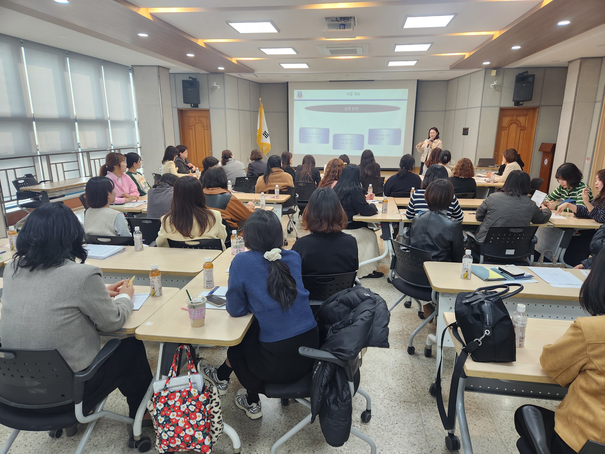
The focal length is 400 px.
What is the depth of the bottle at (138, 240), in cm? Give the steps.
Opposite edges: (137, 226), (138, 251)
Actual size across the line of sight ≈ 18.9 cm
Size in pixels = √((138 - 137)² + (251 - 226)²) = 25 px
Depth = focal length · actual size / size in pixels = 400 · 18.9 / 25 = 302.4 cm
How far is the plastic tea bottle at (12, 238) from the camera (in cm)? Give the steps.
Opposite edges: (12, 225), (12, 250)
Actual size across the line of sight ≈ 19.6 cm
Size in pixels = 250 - 225 = 25 px
Depth = focal length · actual size / size in pixels = 400 · 19.6 / 25 = 313.6 cm
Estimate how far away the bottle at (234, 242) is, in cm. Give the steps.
Opposite edges: (234, 229), (232, 255)
Actual size across the line of sight ≈ 19.1 cm
Size in pixels = √((234 - 232)² + (255 - 229)²) = 26 px
Depth = focal length · actual size / size in pixels = 400 · 19.1 / 26 = 293.8 cm
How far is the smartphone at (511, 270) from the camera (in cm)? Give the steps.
Opposite edges: (502, 265), (521, 276)
Actual size across the line of sight ≈ 14.7 cm
Size in pixels = √((521 - 502)² + (276 - 265)²) = 22 px
Depth = focal length · actual size / size in pixels = 400 · 14.7 / 22 = 267.3 cm
